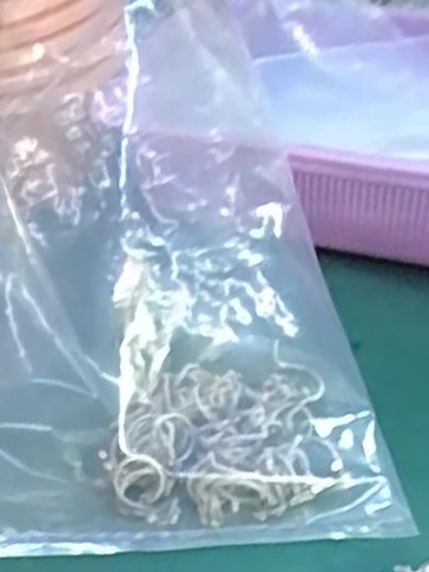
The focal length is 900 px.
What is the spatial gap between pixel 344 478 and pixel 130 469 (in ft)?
0.303

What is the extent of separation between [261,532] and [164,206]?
18.4cm

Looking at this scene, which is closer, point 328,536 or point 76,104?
point 328,536

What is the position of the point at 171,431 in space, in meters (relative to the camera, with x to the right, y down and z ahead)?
(-0.019, 0.064, 0.398)

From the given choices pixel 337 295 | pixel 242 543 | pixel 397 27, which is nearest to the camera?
pixel 242 543

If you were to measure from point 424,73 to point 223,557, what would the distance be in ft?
1.171

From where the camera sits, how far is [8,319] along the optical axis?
0.416 meters

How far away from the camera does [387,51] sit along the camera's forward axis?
614mm

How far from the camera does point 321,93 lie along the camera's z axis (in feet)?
1.937

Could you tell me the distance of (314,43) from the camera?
2.035 ft

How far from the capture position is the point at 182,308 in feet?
1.468

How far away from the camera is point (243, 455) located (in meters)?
0.391

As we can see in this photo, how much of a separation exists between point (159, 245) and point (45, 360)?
0.291 ft

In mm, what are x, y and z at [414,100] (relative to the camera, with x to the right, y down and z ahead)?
(118, -109, 578)

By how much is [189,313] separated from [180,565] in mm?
133

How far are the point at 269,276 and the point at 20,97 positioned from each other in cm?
16.4

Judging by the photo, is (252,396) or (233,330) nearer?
(252,396)

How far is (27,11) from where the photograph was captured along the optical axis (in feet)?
1.575

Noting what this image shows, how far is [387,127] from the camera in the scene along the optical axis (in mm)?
556

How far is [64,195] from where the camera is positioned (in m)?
0.480

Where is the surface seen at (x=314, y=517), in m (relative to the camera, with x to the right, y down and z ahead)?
(0.042, 0.097, 0.379)

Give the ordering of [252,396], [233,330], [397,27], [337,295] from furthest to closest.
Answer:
[397,27] > [337,295] > [233,330] > [252,396]

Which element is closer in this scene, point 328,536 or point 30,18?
point 328,536
